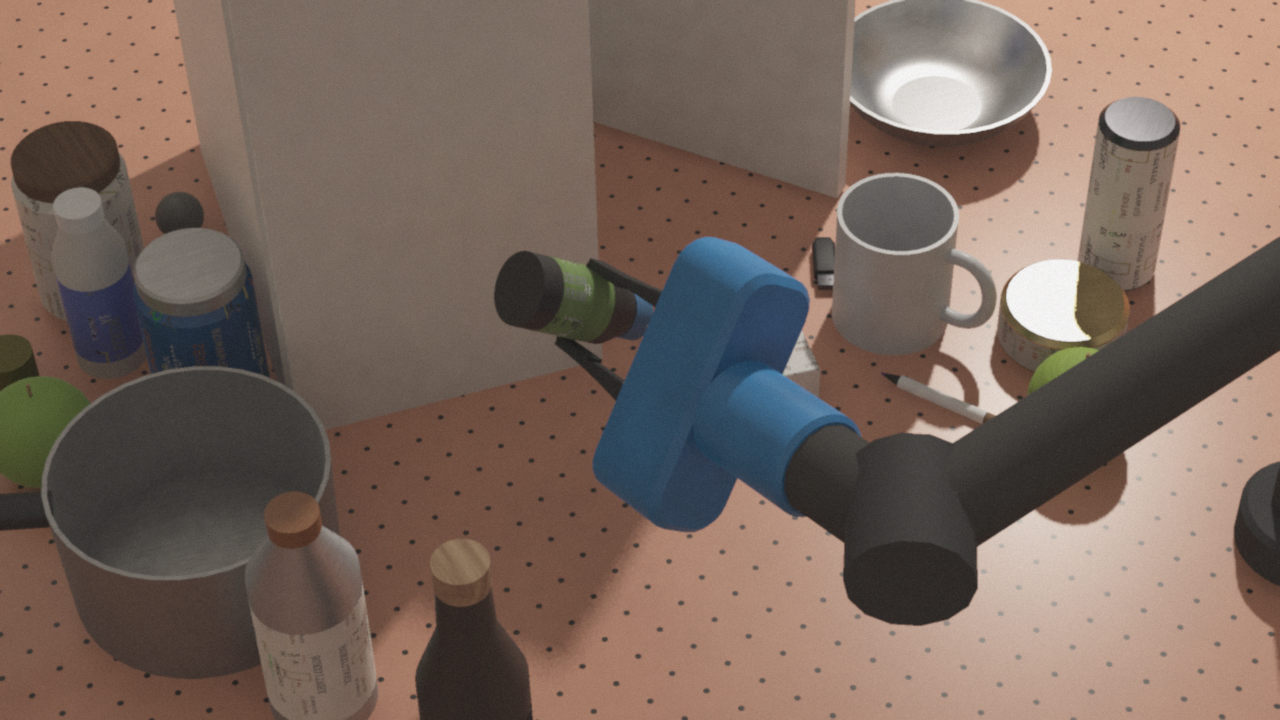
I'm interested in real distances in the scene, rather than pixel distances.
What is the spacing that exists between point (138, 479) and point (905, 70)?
0.660 metres

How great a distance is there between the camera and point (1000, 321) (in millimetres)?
1657

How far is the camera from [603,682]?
4.852ft

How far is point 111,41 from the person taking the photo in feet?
6.284

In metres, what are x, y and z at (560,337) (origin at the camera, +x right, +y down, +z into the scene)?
(-0.046, -0.013, 1.447)

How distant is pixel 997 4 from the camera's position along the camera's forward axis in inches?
75.97

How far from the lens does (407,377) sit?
1.618 m

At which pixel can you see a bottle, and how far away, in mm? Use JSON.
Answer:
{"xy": [310, 617], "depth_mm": 1373}

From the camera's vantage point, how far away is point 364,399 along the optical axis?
1619mm

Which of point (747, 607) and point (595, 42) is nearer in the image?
point (747, 607)

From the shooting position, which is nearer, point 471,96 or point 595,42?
point 471,96

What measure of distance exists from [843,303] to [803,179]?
14.9cm

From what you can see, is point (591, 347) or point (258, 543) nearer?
point (258, 543)

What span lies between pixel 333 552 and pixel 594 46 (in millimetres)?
541

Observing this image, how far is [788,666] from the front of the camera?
1.485 metres

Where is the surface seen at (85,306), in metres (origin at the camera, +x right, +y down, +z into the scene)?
(-0.358, -0.035, 1.614)

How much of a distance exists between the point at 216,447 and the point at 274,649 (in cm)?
21.9

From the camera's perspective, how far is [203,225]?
1767 mm

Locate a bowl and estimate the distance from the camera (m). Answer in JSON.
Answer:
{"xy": [945, 70], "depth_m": 1.867}
